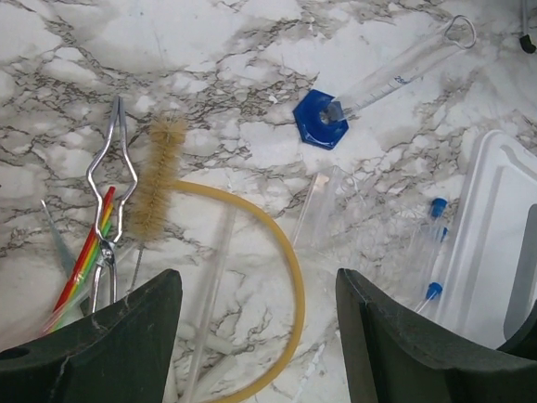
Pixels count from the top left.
Operator: Suppose a gust pushed the blue cap @ <439, 203> leftward in the camera's view. Would that bring it nearer to the bristle brush @ <168, 127> side to side? Format: JSON
Robot: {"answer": "yes"}
Operator: Hauling the blue cap @ <439, 203> over to the bristle brush @ <168, 127>, which side of the blue cap @ <439, 203> is the leading side, left or right? Format: JSON
Robot: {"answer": "left"}
Operator: Reading the photo right to left like a line of Arabic text, do you come to the lid @ <523, 218> after or before the photo's centre? Format: JSON
Robot: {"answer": "before"}
Operator: Is it correct to say that the bristle brush @ <168, 127> sits nearer to the camera than the blue cap @ <439, 203>? Format: JSON
Robot: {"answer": "yes"}
Operator: A robot reported the blue cap @ <439, 203> as the more distant object compared with the bristle brush @ <168, 127>. Was that report accurate? Format: JSON
Robot: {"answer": "yes"}
